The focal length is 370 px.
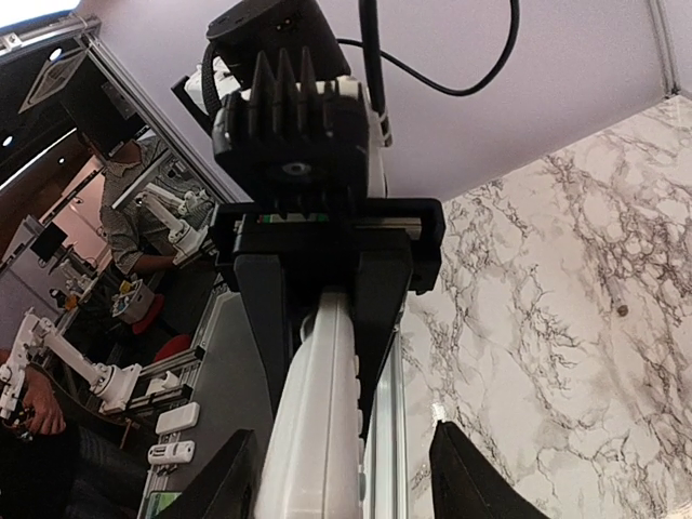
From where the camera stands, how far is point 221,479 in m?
0.066

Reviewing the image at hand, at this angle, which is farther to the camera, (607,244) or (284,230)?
(607,244)

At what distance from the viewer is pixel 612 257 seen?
0.406 meters

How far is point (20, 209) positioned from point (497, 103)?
4.278m

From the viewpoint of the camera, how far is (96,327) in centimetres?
280.7

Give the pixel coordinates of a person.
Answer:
(124, 227)

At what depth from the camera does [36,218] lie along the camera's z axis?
276.2 centimetres

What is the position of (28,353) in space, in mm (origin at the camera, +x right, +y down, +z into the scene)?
(-743, 231, 662)

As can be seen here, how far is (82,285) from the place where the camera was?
2671mm

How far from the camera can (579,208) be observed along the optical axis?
0.497 meters

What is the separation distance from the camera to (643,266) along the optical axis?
0.366m

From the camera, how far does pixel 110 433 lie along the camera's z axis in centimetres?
149.0

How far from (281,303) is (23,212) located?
4.318 meters

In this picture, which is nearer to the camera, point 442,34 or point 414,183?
point 442,34

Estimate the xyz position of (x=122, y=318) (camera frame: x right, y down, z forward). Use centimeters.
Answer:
(-143.2, 41.0, 218.5)

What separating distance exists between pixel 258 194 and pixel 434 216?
74 millimetres

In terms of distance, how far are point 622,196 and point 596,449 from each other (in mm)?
380
